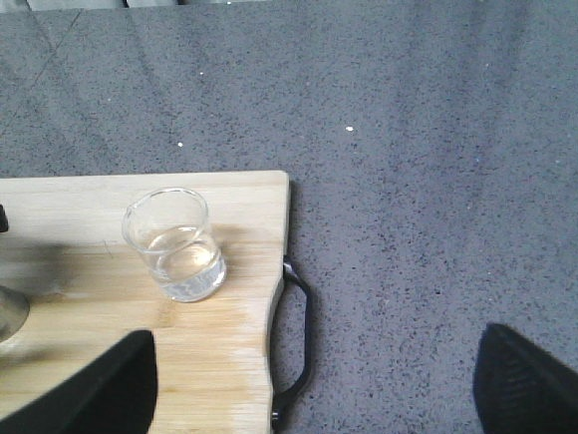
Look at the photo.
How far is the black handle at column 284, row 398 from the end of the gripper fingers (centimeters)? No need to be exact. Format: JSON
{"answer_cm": 17}
